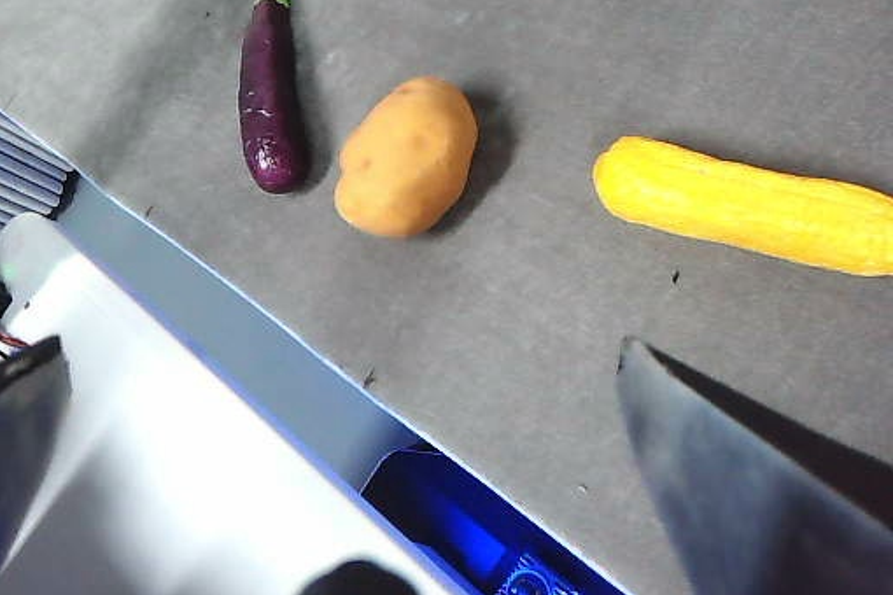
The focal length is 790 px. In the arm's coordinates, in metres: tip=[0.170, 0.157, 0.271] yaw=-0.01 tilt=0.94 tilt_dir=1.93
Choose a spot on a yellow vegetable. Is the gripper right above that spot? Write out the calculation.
Yellow vegetable: at (816, 223)
Spot straight below the gripper: (609, 521)
Error right in the image ≈ 0.101 m
Error up in the image ≈ 0.101 m
Image right, in the arm's axes = (cos(yaw), sin(yaw)) = (cos(-0.01), sin(-0.01)) = (1.000, -0.010)
Image up, in the arm's axes = (-sin(yaw), cos(yaw)) = (0.010, 1.000)
Move = error right × image right + error up × image up = 0.101 × (1.000, -0.010) + 0.101 × (0.010, 1.000) = (0.102, 0.100) m
New position = tip + move = (0.170, 0.157) + (0.102, 0.100) = (0.272, 0.257) m
Length of the move = √(0.102² + 0.100²) = 0.143 m
Lined up (within 0.02 m)? 0.143 ≥ 0.02, so no
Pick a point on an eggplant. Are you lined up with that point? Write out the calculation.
Eggplant: at (272, 132)
Spot straight below the gripper: (609, 521)
Error right in the image ≈ -0.158 m
Error up in the image ≈ 0.218 m
Image right, in the arm's axes = (cos(yaw), sin(yaw)) = (cos(-0.01), sin(-0.01)) = (1.000, -0.010)
Image up, in the arm's axes = (-sin(yaw), cos(yaw)) = (0.010, 1.000)
Move = error right × image right + error up × image up = -0.158 × (1.000, -0.010) + 0.218 × (0.010, 1.000) = (-0.156, 0.220) m
New position = tip + move = (0.170, 0.157) + (-0.156, 0.220) = (0.014, 0.377) m
Length of the move = √((-0.156)² + 0.220²) = 0.270 m
Lined up (within 0.02 m)? 0.270 ≥ 0.02, so no
